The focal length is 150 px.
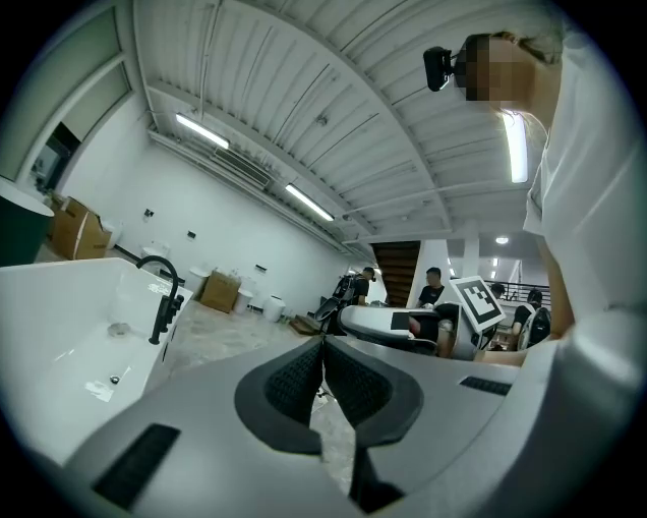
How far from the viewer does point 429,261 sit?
2788mm

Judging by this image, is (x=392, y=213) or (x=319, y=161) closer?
(x=319, y=161)

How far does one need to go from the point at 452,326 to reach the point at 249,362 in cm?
19.1

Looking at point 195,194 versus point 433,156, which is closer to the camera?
point 433,156

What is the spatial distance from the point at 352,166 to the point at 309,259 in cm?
285.1

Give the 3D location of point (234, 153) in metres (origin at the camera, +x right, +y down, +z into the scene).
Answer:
(-1.700, -2.041, 2.366)

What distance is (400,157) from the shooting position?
165.7 cm

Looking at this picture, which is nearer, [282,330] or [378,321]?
[378,321]

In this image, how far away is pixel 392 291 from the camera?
4.24 metres

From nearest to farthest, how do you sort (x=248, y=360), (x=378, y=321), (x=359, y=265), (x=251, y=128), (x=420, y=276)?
(x=248, y=360) < (x=378, y=321) < (x=251, y=128) < (x=420, y=276) < (x=359, y=265)

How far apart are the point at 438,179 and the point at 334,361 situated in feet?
8.22

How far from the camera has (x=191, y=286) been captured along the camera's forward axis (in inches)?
85.60

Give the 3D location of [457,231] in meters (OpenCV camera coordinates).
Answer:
(2.210, -0.459, 2.063)

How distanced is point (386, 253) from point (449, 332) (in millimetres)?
4030

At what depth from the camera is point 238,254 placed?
3.34 meters

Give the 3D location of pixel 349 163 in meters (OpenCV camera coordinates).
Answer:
(0.393, -1.445, 2.091)

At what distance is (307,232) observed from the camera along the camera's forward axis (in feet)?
14.29

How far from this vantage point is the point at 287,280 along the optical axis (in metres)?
4.07

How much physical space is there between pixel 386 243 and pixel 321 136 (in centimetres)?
284.3

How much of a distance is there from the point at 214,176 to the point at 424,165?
158.79 inches

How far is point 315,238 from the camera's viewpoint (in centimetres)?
455.6

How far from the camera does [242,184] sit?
2935 mm

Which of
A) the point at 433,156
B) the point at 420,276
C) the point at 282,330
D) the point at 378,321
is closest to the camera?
the point at 378,321
